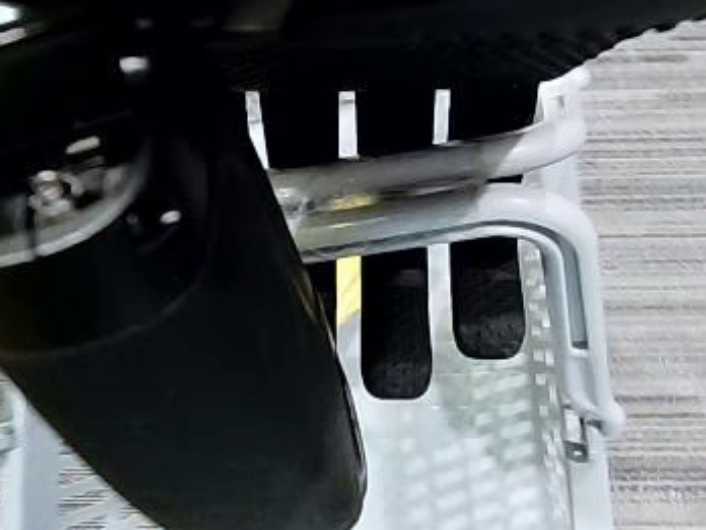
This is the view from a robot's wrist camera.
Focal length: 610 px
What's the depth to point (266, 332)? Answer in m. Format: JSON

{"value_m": 0.067}

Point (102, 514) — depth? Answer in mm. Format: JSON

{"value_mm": 309}

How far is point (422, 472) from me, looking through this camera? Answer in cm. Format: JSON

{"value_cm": 48.0}

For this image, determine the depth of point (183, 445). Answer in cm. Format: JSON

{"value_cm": 7.0}

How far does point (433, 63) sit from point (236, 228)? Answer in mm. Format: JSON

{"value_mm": 27}

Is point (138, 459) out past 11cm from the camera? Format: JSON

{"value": false}

